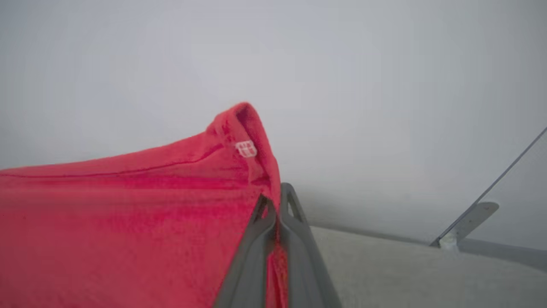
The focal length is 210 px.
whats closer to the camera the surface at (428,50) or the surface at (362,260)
the surface at (428,50)

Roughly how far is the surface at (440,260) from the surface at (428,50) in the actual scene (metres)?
0.257 m

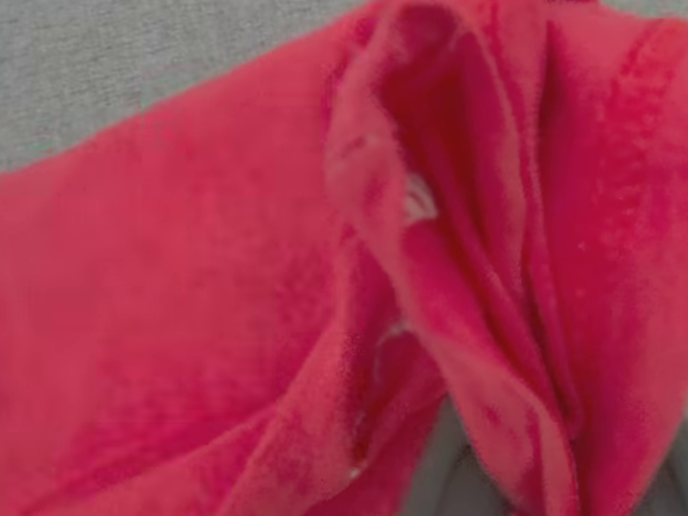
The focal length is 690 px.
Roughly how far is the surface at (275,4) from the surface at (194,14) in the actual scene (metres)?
0.024 m

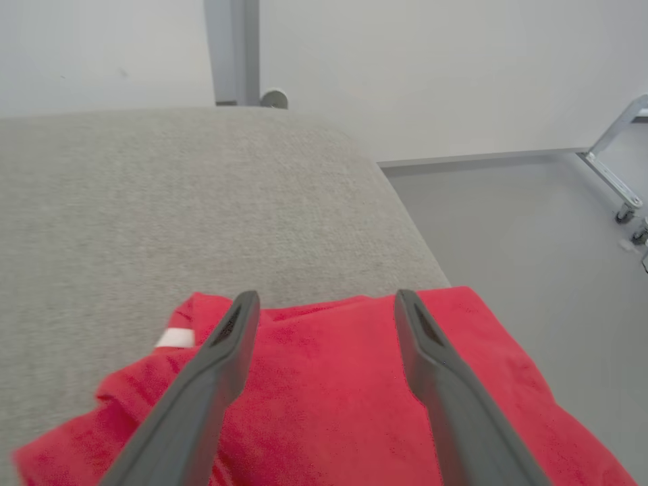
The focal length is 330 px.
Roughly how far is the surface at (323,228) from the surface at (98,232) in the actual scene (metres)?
0.151 m

